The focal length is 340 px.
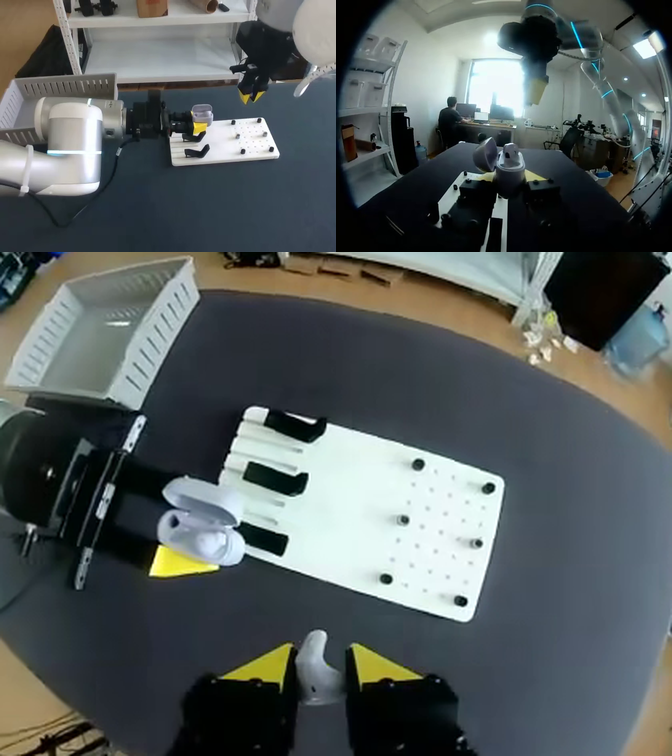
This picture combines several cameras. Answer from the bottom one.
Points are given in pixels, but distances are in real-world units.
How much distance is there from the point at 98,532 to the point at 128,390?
0.258 meters

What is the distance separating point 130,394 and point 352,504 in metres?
0.313

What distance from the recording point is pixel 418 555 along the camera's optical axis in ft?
1.073

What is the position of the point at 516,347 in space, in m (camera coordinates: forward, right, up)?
(1.196, 0.769, 0.688)

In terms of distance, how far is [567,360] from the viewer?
1167mm

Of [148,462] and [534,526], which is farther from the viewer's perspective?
[148,462]

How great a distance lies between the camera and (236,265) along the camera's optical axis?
136.5cm

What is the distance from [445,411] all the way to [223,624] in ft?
1.106

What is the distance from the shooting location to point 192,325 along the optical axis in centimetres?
41.4

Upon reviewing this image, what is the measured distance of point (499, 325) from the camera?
1222mm

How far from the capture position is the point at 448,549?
327 mm

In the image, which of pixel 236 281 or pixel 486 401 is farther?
pixel 236 281

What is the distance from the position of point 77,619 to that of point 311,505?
35.1 cm

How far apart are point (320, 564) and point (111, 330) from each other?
0.531 meters

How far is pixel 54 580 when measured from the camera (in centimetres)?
34.6

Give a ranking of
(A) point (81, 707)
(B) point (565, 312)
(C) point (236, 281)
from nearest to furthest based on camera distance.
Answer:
1. (A) point (81, 707)
2. (B) point (565, 312)
3. (C) point (236, 281)

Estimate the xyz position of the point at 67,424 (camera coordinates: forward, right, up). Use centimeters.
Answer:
(39.6, -41.6, 13.4)

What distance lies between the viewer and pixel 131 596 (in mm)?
336

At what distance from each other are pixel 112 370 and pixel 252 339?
0.768ft

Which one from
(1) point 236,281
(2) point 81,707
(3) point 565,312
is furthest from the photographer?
(1) point 236,281

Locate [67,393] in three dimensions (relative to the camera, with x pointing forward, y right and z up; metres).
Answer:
(0.331, -0.356, 0.157)

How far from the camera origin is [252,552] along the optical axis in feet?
1.101
